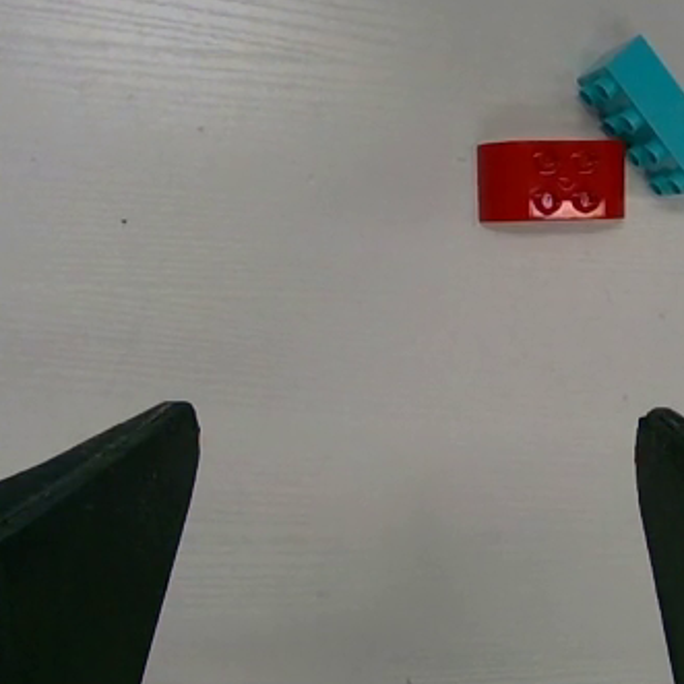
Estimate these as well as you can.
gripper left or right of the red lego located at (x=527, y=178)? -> left
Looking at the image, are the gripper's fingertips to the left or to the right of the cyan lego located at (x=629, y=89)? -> left
